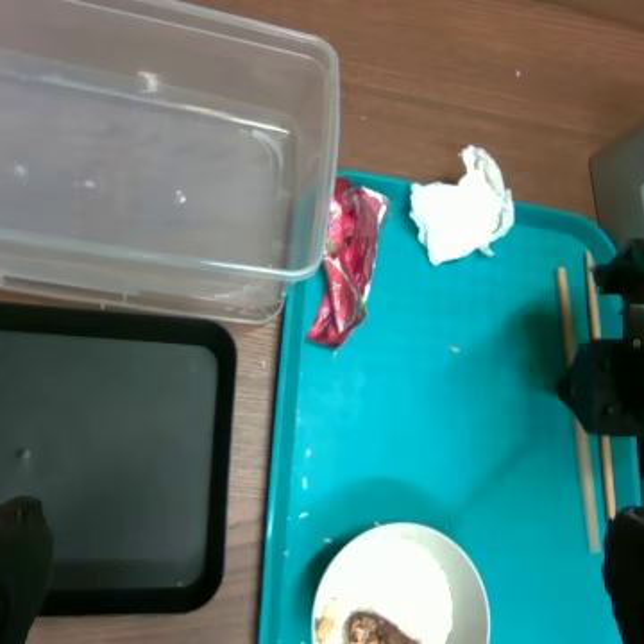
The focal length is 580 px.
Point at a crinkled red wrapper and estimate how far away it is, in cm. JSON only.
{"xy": [358, 208], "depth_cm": 46.5}
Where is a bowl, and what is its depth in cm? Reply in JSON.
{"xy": [398, 548], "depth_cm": 41.0}
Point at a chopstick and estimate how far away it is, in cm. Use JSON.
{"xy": [562, 274], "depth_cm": 52.3}
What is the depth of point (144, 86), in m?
0.463
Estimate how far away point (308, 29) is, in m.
0.536
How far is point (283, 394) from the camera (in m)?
0.425
